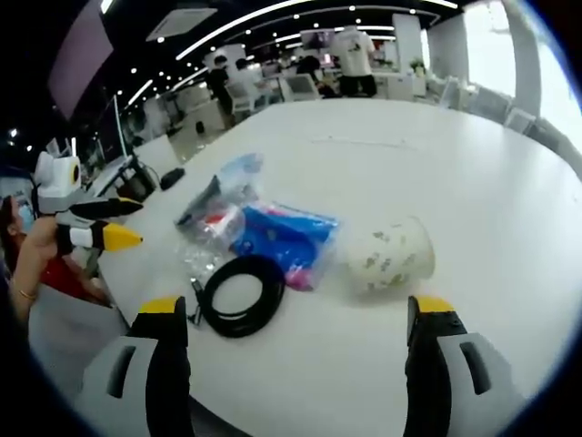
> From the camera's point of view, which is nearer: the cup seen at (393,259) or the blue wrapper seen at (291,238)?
The cup
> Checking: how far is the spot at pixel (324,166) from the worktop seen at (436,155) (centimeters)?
About 27.7 cm
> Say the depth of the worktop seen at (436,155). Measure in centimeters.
About 34.5 cm
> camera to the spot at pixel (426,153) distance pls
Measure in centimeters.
About 35.7 cm
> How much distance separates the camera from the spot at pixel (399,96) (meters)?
About 2.132 m
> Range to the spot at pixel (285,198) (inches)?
About 12.9 in
